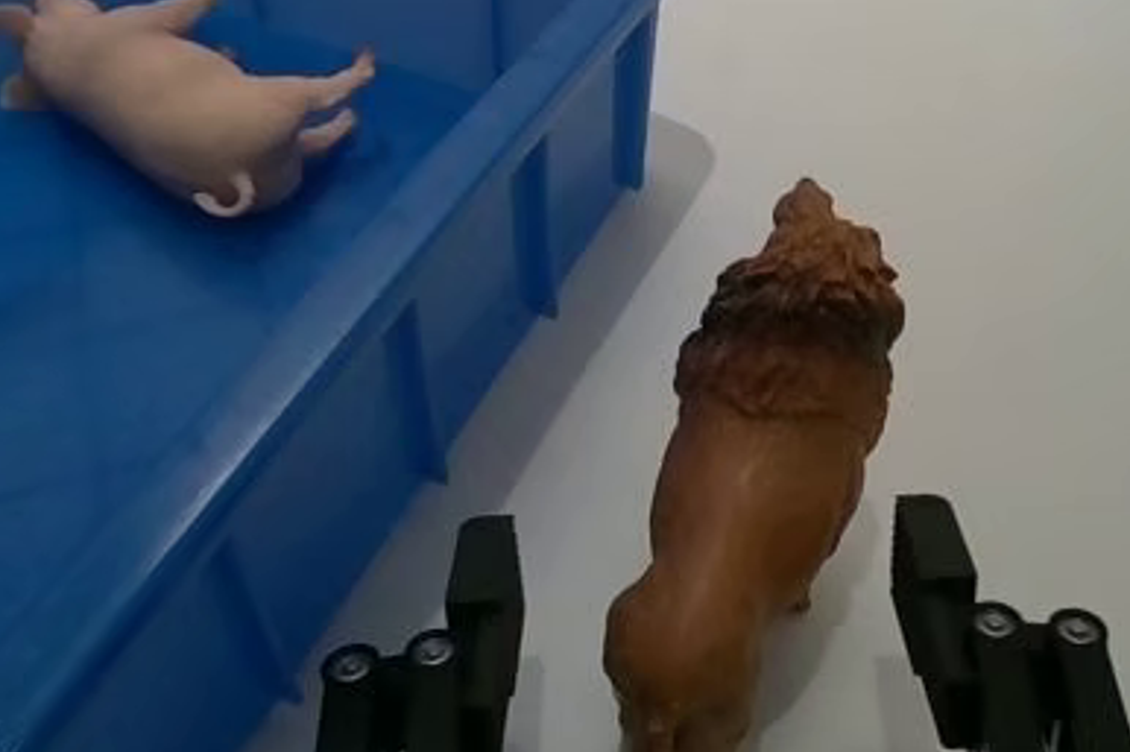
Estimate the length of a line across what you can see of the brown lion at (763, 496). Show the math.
Actual size ≈ 2.9 cm
Opposite edges: (663, 469), (847, 520)
Size in pixels = sqrt((847 - 663)^2 + (520 - 469)^2) = 191 px
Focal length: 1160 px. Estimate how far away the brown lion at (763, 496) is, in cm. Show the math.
Depth = focal length * actual size / size in pixels = 1160 * 2.9 / 191 = 17.6 cm
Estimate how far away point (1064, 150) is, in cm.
31.4
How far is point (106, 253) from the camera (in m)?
0.25
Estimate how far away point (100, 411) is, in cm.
22.6
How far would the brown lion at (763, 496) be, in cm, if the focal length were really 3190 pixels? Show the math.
Depth = focal length * actual size / size in pixels = 3190 * 2.9 / 191 = 48.4 cm
